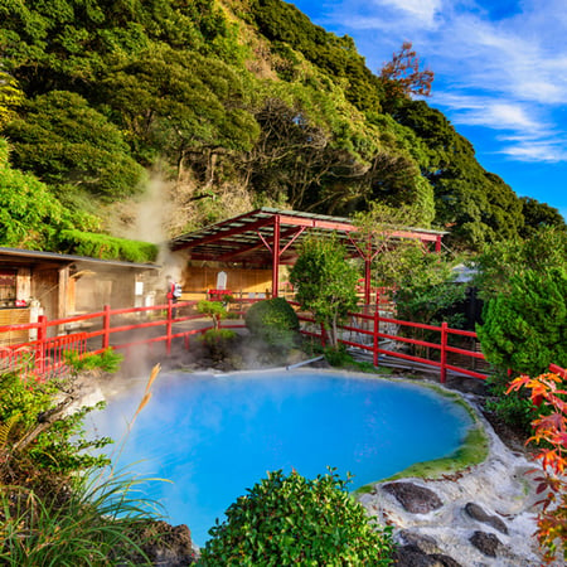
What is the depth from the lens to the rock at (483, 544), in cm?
271.7
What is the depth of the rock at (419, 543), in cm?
269.7
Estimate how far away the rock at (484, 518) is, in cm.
307.6
